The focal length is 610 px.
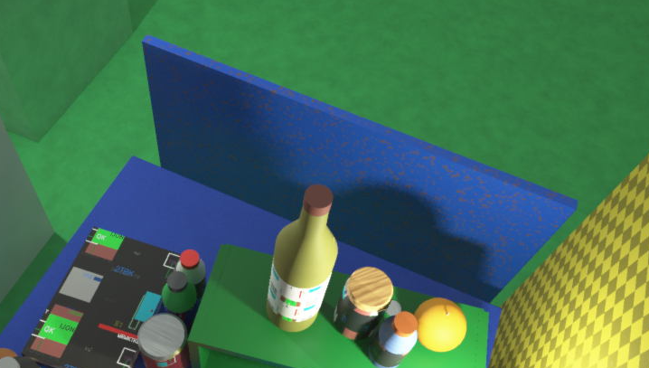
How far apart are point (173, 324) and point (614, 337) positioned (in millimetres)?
601

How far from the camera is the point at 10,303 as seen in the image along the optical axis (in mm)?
1608

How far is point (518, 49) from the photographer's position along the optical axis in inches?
96.84

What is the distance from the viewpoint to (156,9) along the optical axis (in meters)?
2.31

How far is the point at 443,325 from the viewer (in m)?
0.83

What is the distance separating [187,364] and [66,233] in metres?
0.94

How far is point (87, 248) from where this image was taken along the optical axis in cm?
105.0

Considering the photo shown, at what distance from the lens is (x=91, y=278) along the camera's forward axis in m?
1.02

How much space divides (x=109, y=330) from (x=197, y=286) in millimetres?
157

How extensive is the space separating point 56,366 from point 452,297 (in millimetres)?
691

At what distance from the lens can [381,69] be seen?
2.29 metres

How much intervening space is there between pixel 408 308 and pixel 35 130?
4.748 feet

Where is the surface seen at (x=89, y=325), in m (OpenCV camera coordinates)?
(-0.383, 0.230, 0.976)

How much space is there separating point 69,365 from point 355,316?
0.47 metres

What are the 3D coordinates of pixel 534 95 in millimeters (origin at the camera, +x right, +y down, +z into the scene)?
(793, -334, 2325)

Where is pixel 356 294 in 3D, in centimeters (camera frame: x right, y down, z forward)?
(4.1, 14.2, 78.1)

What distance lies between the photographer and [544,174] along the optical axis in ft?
6.94

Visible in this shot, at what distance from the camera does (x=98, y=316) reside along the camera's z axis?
3.233 ft
